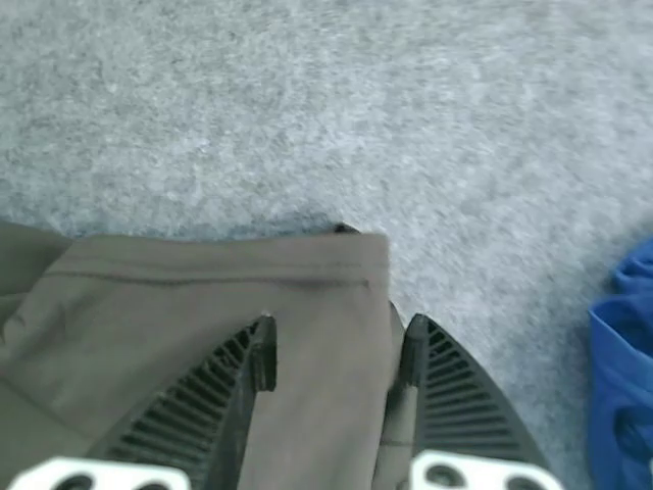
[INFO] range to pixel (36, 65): 19.6cm.
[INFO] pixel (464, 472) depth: 7.3cm.
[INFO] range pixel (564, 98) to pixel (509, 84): 2.5cm.
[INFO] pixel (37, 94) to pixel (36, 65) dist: 1.3cm.
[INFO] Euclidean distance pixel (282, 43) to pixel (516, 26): 10.6cm.
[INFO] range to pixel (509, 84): 20.6cm.
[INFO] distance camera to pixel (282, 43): 20.3cm.
